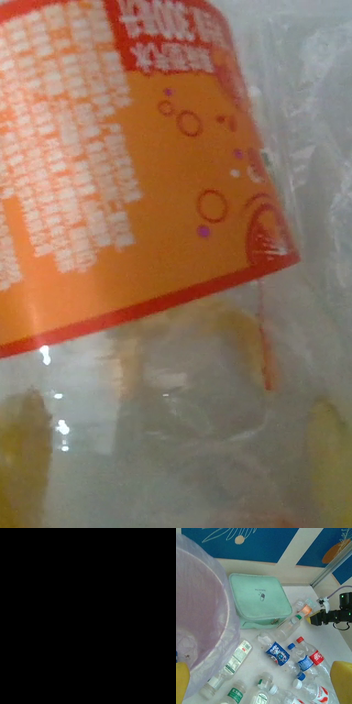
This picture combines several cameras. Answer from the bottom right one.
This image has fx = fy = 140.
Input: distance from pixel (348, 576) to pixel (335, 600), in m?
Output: 0.154 metres
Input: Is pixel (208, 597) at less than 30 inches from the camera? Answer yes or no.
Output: yes
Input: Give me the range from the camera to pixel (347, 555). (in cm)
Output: 82.4 centimetres
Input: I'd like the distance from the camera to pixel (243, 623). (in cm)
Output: 54.1 centimetres
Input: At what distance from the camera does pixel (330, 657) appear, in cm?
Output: 71.1 centimetres
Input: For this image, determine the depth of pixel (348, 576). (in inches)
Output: 33.1 inches
